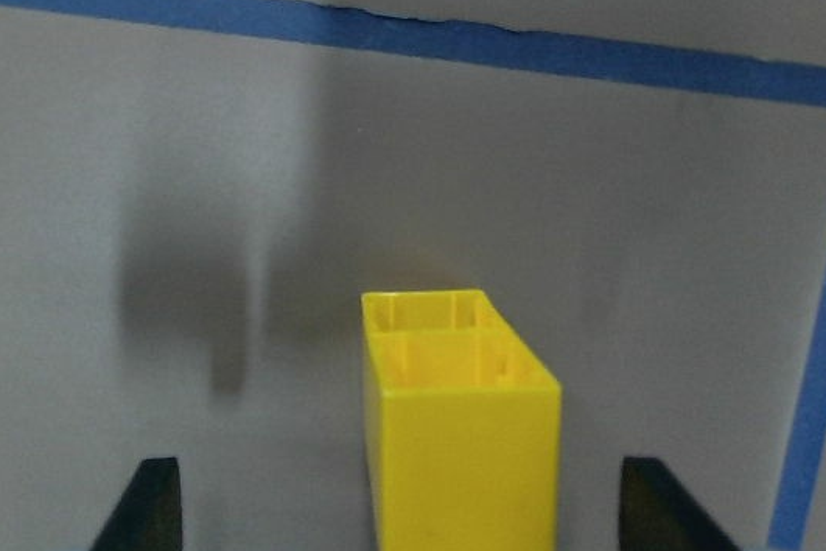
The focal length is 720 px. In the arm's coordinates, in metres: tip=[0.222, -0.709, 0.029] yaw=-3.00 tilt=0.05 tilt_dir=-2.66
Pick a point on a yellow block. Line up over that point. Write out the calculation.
Yellow block: pixel (461, 402)
Where the gripper would land: (405, 468)
Gap right in the image ≈ 0.007 m
Gap up in the image ≈ 0.027 m
Image right, in the arm's axes = (cos(yaw), sin(yaw)) = (cos(-3.00), sin(-3.00)) = (-0.990, -0.141)
Image up, in the arm's axes = (-sin(yaw), cos(yaw)) = (0.141, -0.990)
Move = gap right × image right + gap up × image up = 0.007 × (-0.990, -0.141) + 0.027 × (0.141, -0.990) = (-0.003, -0.028) m
Target = tip + move = (0.222, -0.709) + (-0.003, -0.028) = (0.219, -0.737) m
Distance to move = √((-0.003)² + (-0.028)²) = 0.028 m
Already lined up (within 0.02 m)? 0.028 ≥ 0.02, so no
